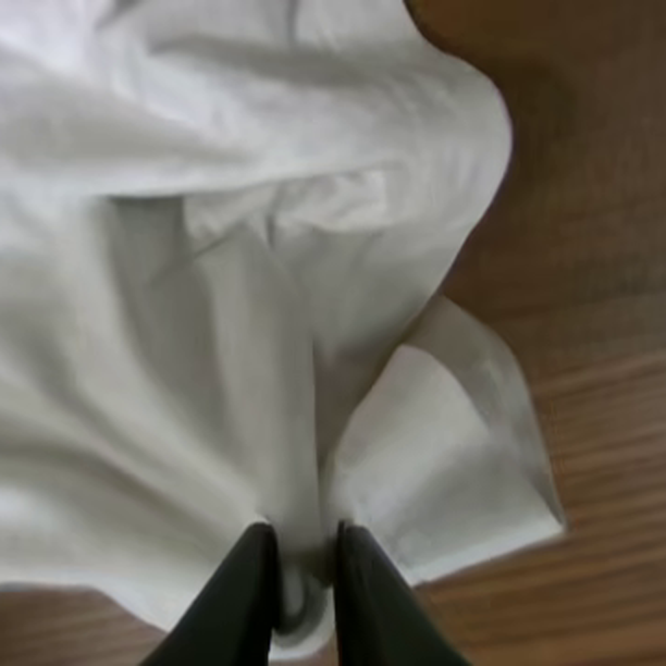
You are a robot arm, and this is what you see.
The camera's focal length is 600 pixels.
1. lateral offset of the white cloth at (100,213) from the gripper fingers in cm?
6.8 cm left
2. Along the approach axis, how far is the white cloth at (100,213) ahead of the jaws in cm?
approx. 12.1 cm
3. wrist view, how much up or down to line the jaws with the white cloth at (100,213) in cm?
2.5 cm up
